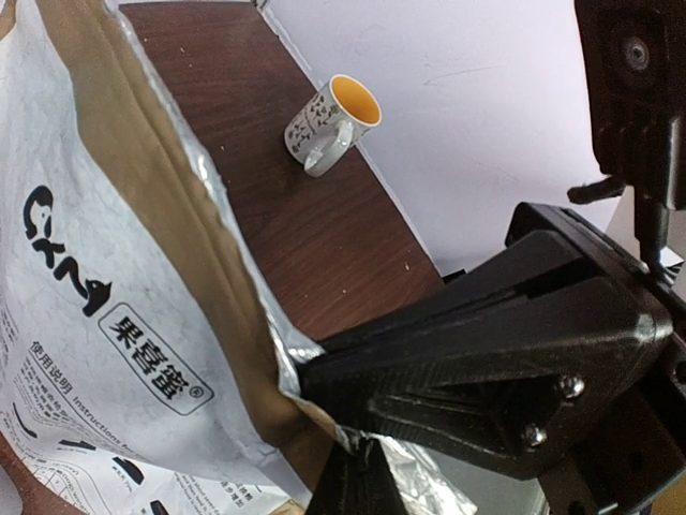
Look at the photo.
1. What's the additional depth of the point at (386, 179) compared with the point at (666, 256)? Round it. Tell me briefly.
Looks like 59 cm.
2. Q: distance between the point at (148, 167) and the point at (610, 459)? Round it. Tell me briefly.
Roughly 14 cm in a straight line.
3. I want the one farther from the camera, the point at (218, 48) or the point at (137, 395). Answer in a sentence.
The point at (218, 48) sits farther back.
